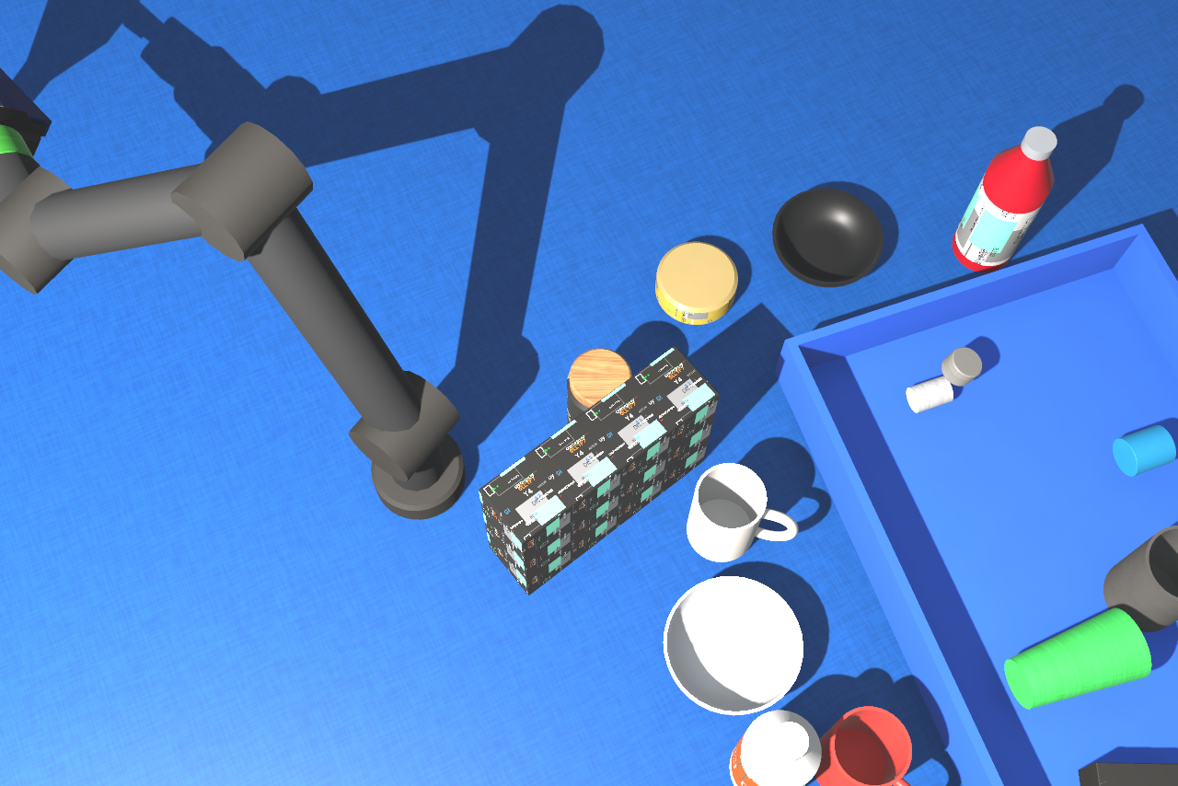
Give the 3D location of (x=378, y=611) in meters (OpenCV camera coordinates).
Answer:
(-0.201, 0.209, 1.272)

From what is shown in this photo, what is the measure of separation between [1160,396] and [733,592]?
0.503 metres

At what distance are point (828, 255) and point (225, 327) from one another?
0.645 meters

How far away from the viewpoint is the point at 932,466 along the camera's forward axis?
133.5cm

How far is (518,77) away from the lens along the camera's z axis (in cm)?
152.6

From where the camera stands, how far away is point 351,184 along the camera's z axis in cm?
146.6

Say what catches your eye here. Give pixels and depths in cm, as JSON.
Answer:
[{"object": "mug", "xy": [732, 507], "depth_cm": 131.4}, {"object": "cup", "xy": [1080, 661], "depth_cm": 119.4}]

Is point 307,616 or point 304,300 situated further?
point 307,616

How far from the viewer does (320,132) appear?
149.3 cm

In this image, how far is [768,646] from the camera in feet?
4.111

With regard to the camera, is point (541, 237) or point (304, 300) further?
point (541, 237)

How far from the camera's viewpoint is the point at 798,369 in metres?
1.299

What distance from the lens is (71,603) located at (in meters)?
1.272

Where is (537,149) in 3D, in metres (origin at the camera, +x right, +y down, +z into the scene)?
(-0.058, -0.272, 1.487)

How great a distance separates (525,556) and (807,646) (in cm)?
29.8

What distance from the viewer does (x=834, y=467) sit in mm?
1285

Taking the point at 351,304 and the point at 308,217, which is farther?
the point at 308,217

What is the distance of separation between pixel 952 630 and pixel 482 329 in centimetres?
55.9
